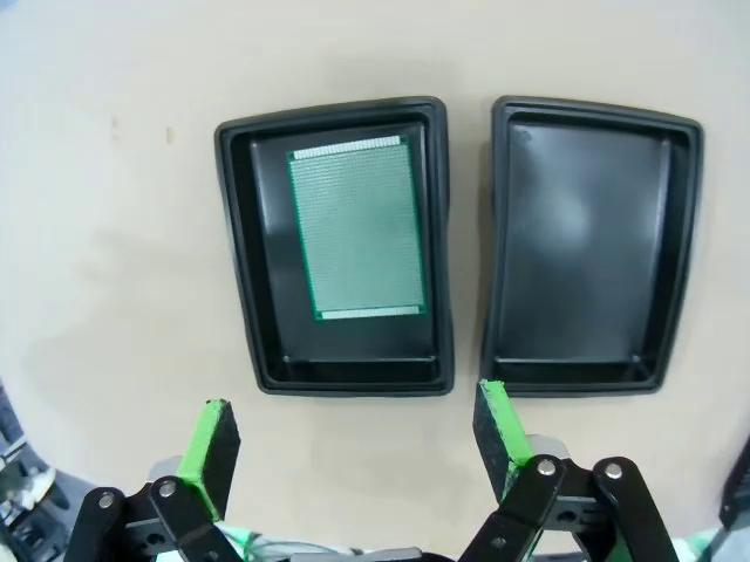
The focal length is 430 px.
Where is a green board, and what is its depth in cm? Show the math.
Position in the image: (355, 201)
Edge pixels: (347, 143), (370, 317)
Size in the image = sqrt((370 - 347)**2 + (317 - 143)**2) = 176 px
Real size ~ 11.8 cm
Depth = focal length * real size / size in the image = 430 * 11.8 / 176 = 28.8 cm
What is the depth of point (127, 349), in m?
0.343
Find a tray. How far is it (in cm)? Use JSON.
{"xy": [594, 182], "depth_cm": 24.1}
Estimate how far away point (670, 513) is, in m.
0.329
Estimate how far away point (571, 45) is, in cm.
21.6
